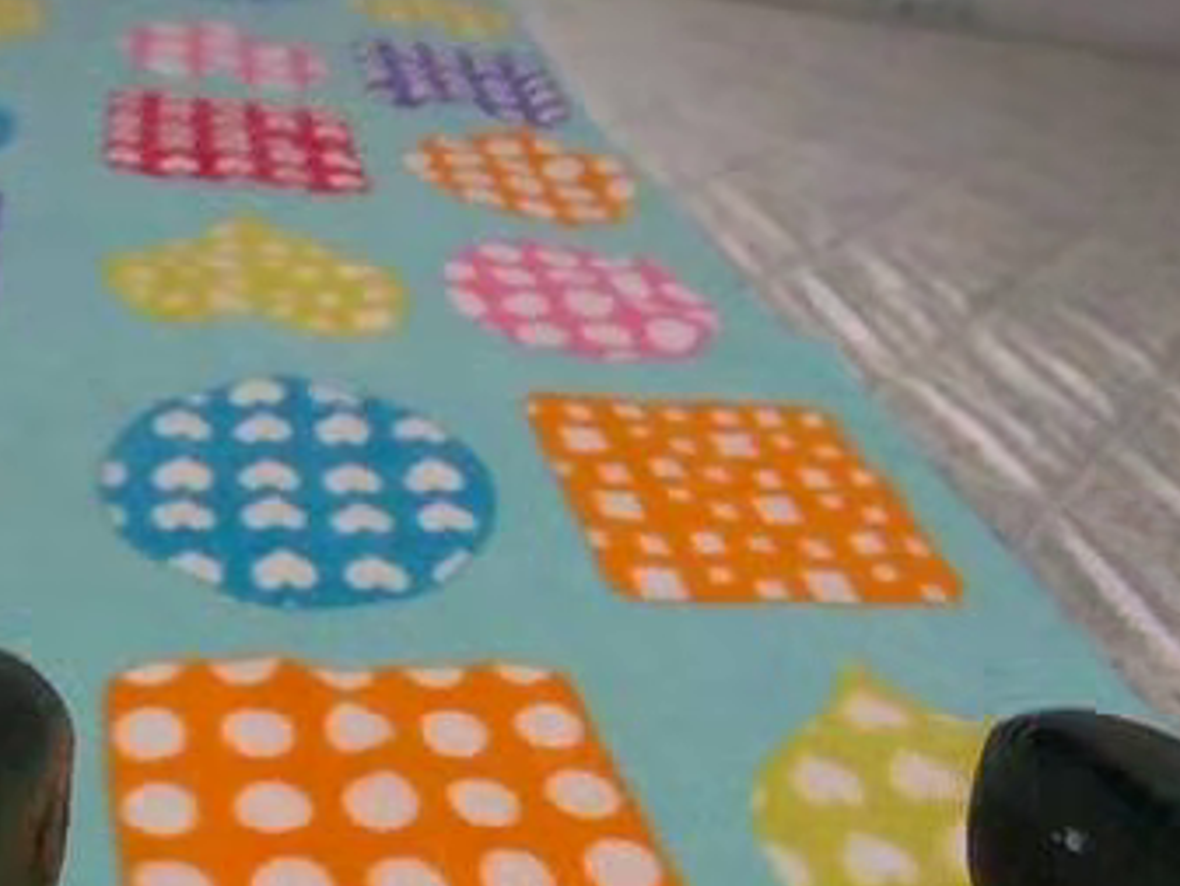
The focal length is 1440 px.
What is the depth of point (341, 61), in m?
0.912
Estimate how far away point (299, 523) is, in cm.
47.0
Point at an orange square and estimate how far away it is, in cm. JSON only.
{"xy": [372, 859], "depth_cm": 35.2}
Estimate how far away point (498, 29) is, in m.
1.046
